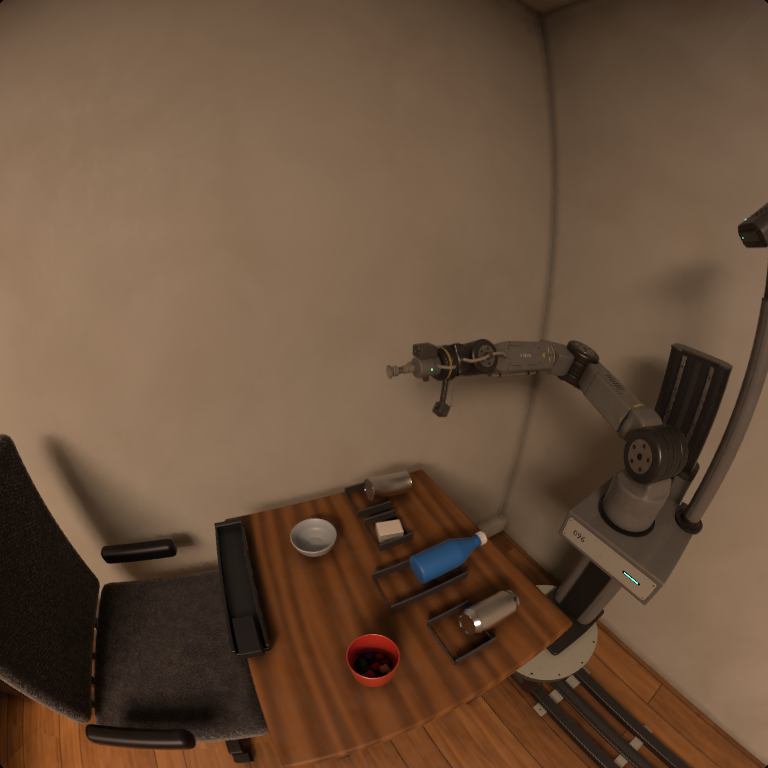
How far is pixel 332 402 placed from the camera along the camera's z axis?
3.137 ft

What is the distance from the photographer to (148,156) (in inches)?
19.27

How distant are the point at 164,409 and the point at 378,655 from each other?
770 mm

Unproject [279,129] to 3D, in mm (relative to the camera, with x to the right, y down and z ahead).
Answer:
(-257, -627, 603)

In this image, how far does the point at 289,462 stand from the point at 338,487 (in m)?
0.215

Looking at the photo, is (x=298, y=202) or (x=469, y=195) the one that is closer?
(x=298, y=202)

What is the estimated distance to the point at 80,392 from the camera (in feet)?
1.971

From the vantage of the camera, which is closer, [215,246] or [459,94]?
[215,246]

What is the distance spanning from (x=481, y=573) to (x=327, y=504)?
1.459ft

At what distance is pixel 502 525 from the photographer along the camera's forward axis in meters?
1.635

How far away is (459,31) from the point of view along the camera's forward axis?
61.9 centimetres

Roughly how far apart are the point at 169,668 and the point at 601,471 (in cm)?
158.5

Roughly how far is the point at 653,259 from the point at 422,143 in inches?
32.19

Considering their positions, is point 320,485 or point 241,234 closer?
point 241,234

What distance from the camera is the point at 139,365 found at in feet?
2.187

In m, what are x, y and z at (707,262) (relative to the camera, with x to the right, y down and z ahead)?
(0.959, -0.360, 0.575)

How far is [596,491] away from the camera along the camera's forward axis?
654 mm

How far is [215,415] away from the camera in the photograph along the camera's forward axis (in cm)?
80.9

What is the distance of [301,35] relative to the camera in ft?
1.605

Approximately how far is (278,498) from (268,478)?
0.093 m

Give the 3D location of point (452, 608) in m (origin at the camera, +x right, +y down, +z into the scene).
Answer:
(0.135, 0.442, 0.528)
